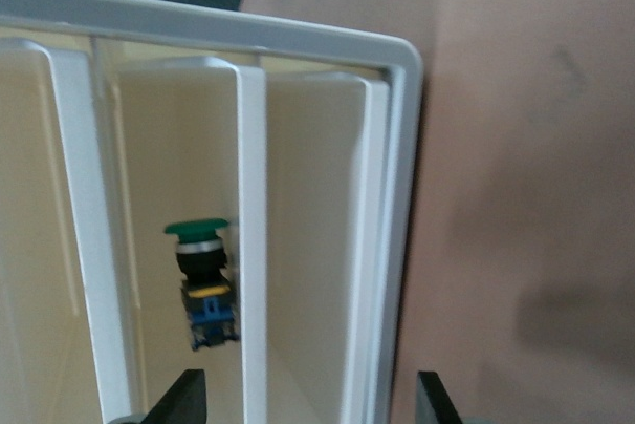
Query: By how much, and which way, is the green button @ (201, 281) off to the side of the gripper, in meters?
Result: 0.074 meters left.
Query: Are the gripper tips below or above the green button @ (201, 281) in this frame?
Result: Below.
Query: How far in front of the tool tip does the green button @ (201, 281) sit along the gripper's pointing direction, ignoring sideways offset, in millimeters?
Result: Around 95 millimeters.
